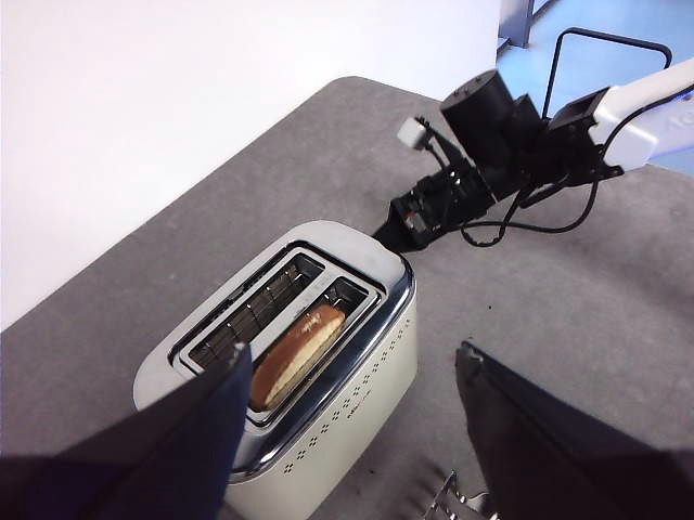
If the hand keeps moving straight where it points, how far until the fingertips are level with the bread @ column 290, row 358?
Looks like 22.9 cm.
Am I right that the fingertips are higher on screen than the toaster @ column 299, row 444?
Yes.
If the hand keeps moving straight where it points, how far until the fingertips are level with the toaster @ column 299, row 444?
Looks like 18.7 cm.
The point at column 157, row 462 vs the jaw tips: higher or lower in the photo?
The point at column 157, row 462 is lower in the photo.
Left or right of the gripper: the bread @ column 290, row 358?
For the bread @ column 290, row 358, it's left.
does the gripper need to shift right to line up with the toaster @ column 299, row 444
no
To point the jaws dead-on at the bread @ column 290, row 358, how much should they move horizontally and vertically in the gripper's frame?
It's 5.2 cm to the left and 14.1 cm down.
